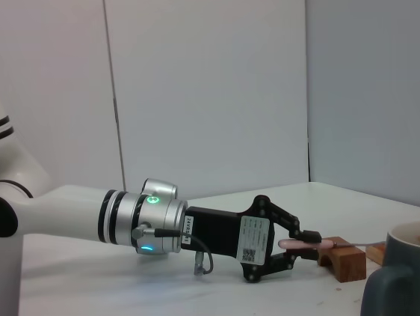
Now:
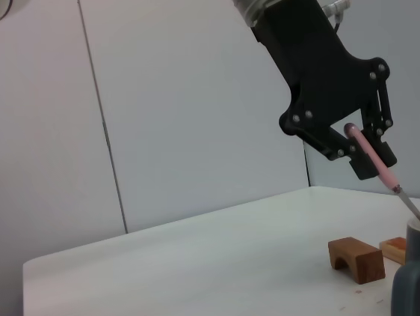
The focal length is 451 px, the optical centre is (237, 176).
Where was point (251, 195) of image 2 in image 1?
[251, 184]
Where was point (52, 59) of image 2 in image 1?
[70, 32]
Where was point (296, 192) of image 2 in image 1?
[295, 186]
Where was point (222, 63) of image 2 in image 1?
[236, 51]
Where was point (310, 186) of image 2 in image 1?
[310, 181]
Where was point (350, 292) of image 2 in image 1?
[330, 289]
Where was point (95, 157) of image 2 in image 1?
[103, 132]
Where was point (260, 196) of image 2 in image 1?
[260, 186]
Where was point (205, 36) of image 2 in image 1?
[222, 23]
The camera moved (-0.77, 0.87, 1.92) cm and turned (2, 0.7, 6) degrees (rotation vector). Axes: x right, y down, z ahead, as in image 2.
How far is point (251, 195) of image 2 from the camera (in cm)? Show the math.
In image 1: (251, 184)
Lens distortion: small
Corrected for the turn = (251, 184) rotated by (-2, -0.7, -6) degrees = (247, 199)
Shift in x = 247 - 251 = -4 px, too small to triangulate
Depth by eye ≈ 93.3 cm
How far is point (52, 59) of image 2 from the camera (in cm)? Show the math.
In image 1: (70, 32)
Lens distortion: small
Corrected for the turn = (70, 32) rotated by (-2, -0.7, -6) degrees = (52, 67)
Shift in y = 67 - 59 = 8 px, too small to triangulate
Depth by eye ≈ 77.4 cm
